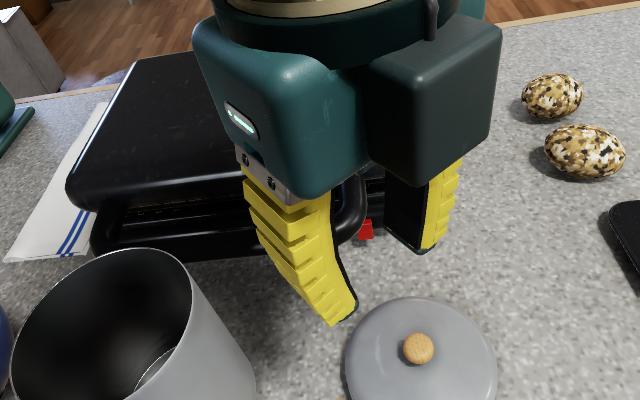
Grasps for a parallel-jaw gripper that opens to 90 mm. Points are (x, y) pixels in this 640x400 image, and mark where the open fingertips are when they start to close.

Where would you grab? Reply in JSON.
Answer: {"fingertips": [[510, 108], [592, 98]]}

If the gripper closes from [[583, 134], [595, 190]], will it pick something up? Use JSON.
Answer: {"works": true}

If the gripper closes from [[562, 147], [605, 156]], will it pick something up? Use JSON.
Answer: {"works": false, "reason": "too_narrow"}

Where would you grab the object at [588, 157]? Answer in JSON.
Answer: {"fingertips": [[532, 155], [635, 160]]}

